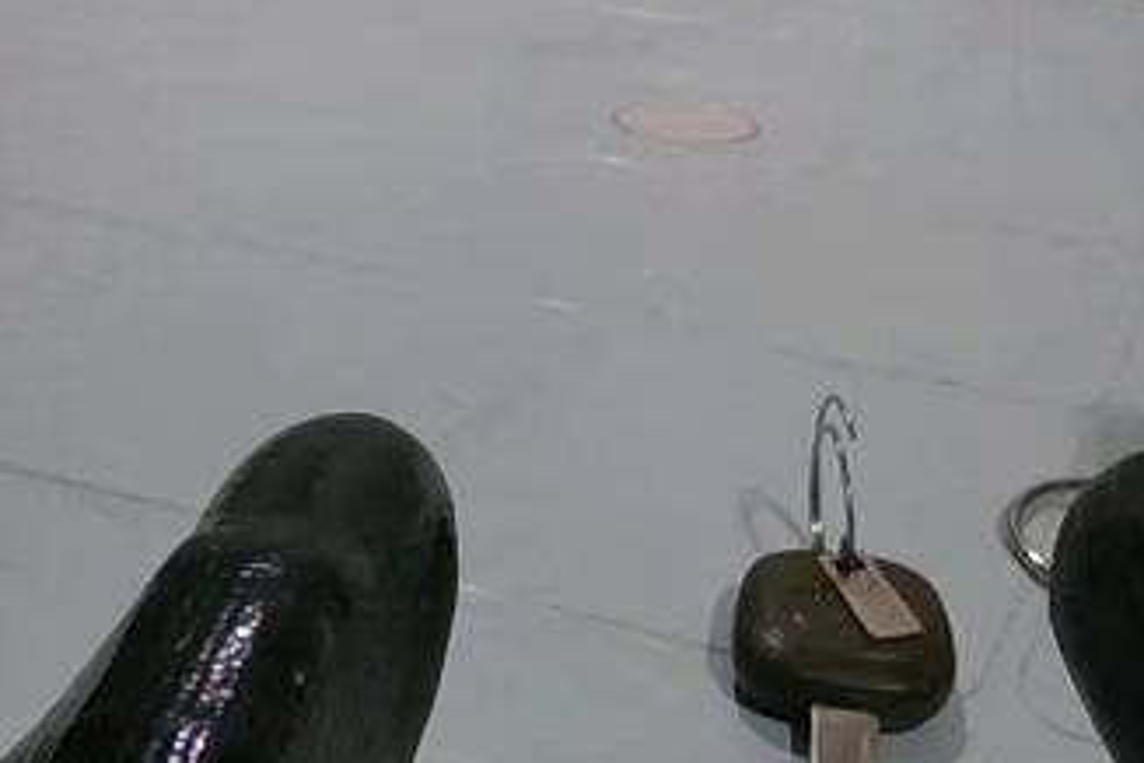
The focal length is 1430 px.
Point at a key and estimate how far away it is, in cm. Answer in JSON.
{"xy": [841, 645], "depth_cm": 21.4}
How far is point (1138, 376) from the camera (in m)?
0.331
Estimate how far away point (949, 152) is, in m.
0.496
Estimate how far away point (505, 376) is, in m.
0.307
